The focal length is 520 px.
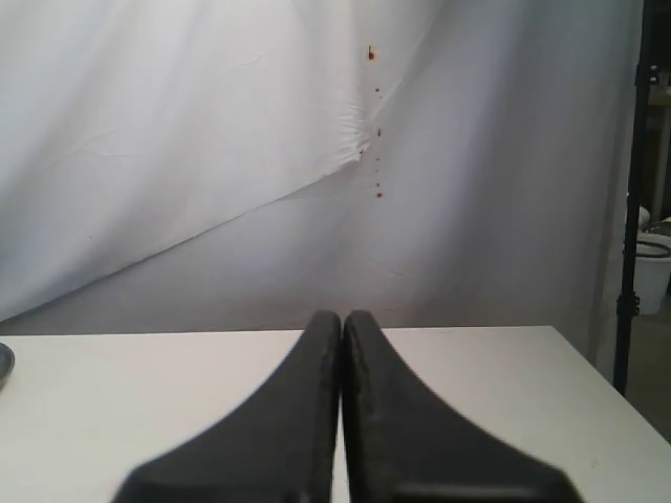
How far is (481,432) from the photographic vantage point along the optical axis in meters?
0.069

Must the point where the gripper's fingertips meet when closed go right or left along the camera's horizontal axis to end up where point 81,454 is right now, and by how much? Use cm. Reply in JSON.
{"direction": "left", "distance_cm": 23.0}

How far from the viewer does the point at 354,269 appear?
966 mm

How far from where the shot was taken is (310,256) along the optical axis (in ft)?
3.140

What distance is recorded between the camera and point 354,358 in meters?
0.094

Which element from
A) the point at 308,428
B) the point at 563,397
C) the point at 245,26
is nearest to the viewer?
the point at 308,428

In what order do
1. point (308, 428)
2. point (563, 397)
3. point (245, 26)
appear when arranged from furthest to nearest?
point (245, 26)
point (563, 397)
point (308, 428)

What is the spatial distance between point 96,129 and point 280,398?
34.28 inches

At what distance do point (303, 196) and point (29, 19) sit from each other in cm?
48.8

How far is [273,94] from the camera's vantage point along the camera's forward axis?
2.767ft

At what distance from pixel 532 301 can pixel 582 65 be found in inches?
16.79

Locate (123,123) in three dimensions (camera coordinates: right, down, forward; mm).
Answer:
(-340, -174, 839)

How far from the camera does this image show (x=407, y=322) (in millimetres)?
995

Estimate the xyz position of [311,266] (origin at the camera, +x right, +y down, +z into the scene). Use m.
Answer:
(-0.042, 0.067, 0.964)

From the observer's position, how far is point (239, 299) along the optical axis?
0.980m

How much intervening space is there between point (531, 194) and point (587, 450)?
0.535 m

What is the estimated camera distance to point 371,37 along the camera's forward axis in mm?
826

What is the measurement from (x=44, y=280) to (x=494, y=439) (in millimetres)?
1012

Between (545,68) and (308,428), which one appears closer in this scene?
(308,428)

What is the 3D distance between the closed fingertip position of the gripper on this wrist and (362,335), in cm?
2.2

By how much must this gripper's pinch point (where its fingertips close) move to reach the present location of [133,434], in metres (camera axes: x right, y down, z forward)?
(-0.194, 0.162, 0.380)

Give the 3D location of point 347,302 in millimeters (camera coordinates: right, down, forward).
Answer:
(26, 136, 984)

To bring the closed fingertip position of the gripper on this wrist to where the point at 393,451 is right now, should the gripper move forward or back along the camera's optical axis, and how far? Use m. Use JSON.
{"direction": "back", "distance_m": 0.059}

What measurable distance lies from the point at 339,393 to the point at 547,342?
662 mm

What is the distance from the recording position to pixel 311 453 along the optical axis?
0.061 m

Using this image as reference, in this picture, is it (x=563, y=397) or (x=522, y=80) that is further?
(x=522, y=80)

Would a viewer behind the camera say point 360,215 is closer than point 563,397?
No
